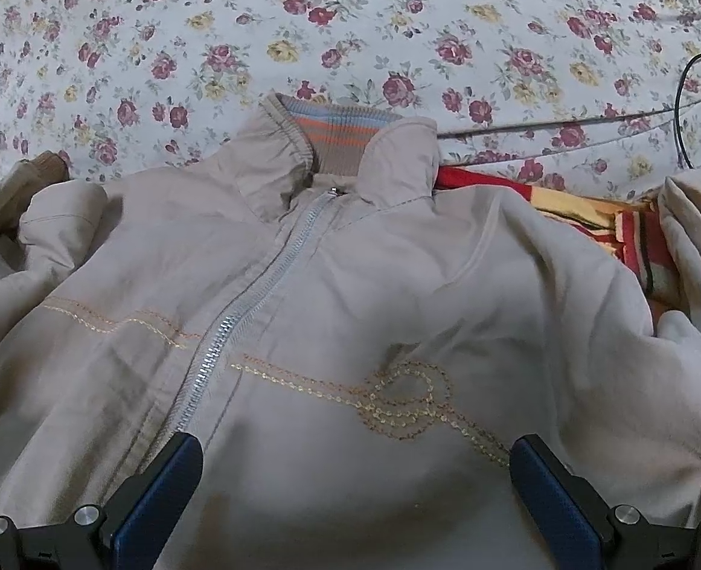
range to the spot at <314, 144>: 11 in
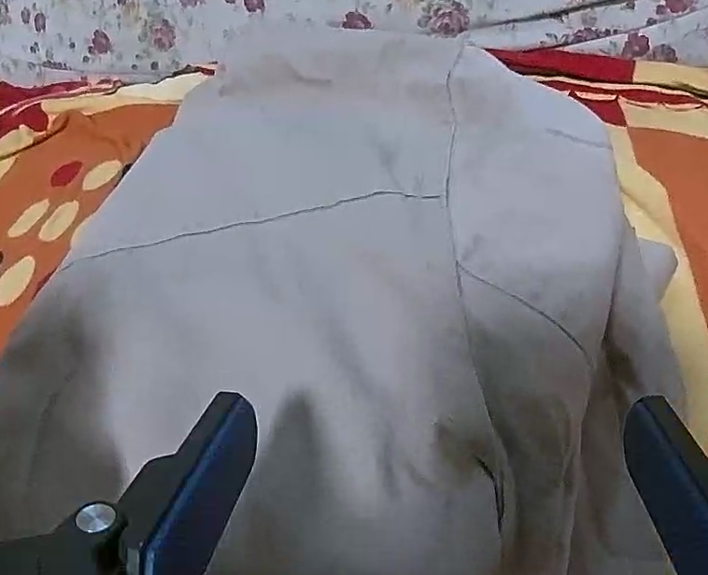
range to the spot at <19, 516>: 5 in
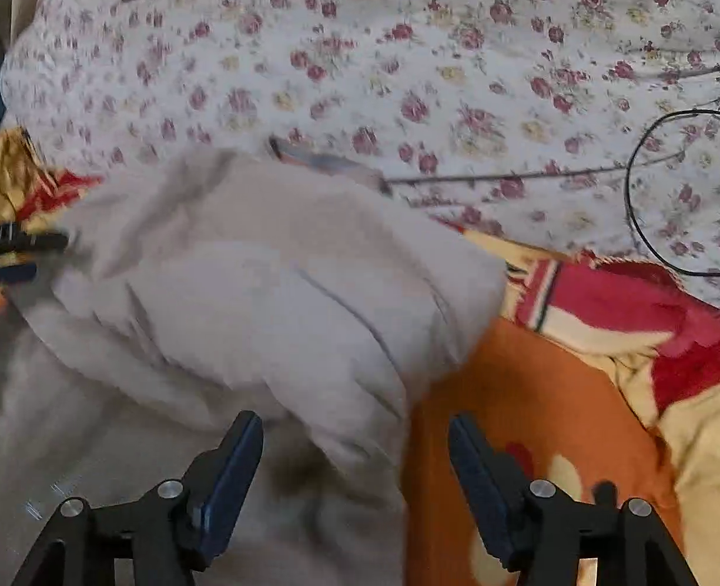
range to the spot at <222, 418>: 7 in
